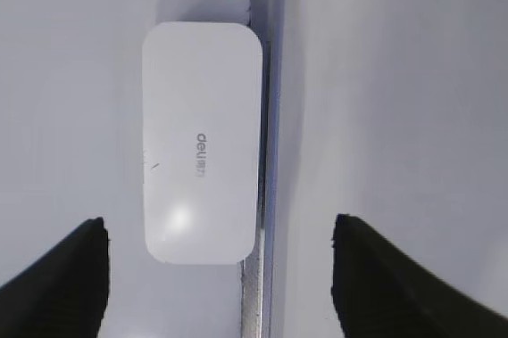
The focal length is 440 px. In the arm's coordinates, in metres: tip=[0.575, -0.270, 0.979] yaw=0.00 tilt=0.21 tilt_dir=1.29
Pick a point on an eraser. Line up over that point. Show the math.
Eraser: at (200, 165)
Going straight down, the gripper lands at: (202, 150)
Error right in the picture: about -0.001 m
Error up in the picture: about -0.009 m
Picture right, in the arm's axes = (cos(yaw), sin(yaw)) = (cos(0.00), sin(0.00)) = (1.000, 0.000)
Picture up, in the arm's axes = (-sin(yaw), cos(yaw)) = (0.000, 1.000)
Move = error right * picture right + error up * picture up = -0.001 * (1.000, 0.000) + (-0.009) * (0.000, 1.000) = (-0.001, -0.009) m
Target = tip + move = (0.575, -0.270) + (-0.001, -0.009) = (0.574, -0.279) m
Length of the move = sqrt((-0.001)^2 + (-0.009)^2) = 0.009 m
Lined up already (within 0.02 m)? 0.009 < 0.02, so yes
